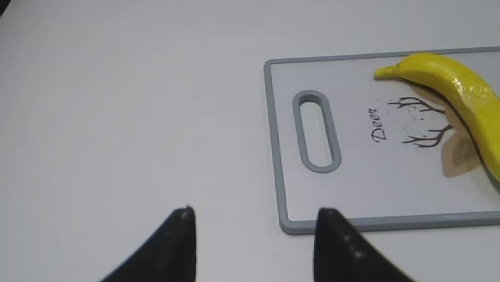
Answer true or false: in the wrist camera view, the gripper is to the left of the slot handle @ (317, 131).
true

If a plan requires the slot handle @ (317, 131) to be left of the gripper in the camera view, is that requirement met?
no

